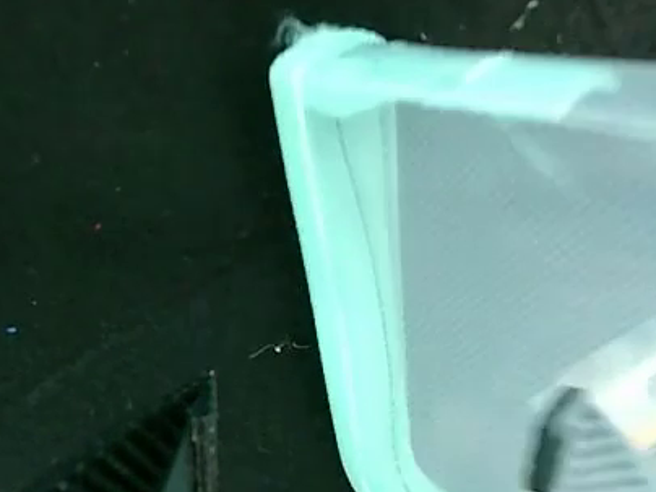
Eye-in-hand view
Please tell me the depth of the point at (375, 273) as seen from the camera. Measure in millimetres. Leave out the unit.
=> 174
Depth estimate for the point at (341, 0), please. Measure in millimetres. Leave out the unit.
=> 151
So is the point at (4, 268) further from the camera than 100 mm, would you say? (yes/no)
=> Yes
Estimate depth: the point at (237, 315). Measure in millimetres. Leave out the unit.
=> 175
Quick one: depth of the point at (127, 145) (millimetres)? Leave out the unit.
=> 159
What is the distance between the camera and the point at (153, 444) (millimetres)? Leave out the unit.
=> 112
I'd like to know the distance between the point at (127, 145) and the point at (375, 273). Measure in millimetres. Leave out the unit.
=> 64
